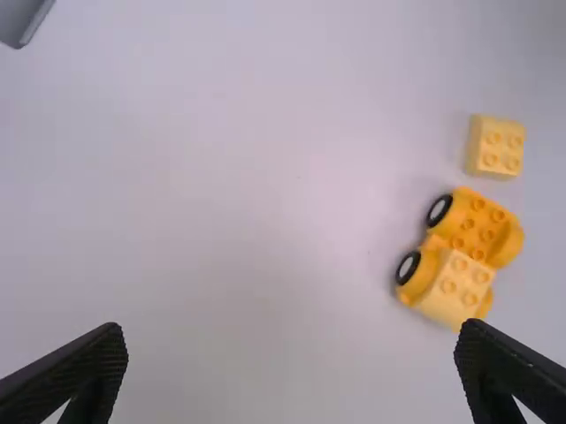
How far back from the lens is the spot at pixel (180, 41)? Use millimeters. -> 273
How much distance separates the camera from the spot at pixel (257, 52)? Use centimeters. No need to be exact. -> 27
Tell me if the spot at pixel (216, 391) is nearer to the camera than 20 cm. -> no
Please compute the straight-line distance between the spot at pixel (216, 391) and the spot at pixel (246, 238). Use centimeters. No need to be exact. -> 11
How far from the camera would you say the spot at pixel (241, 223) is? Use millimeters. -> 262
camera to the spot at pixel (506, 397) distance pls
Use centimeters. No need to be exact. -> 8
